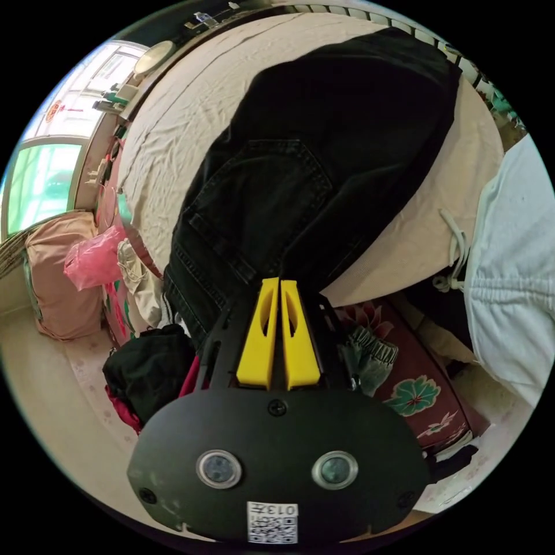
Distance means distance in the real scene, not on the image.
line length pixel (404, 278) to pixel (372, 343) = 6 inches
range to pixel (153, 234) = 14 inches
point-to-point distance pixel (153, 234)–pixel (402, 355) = 27 inches
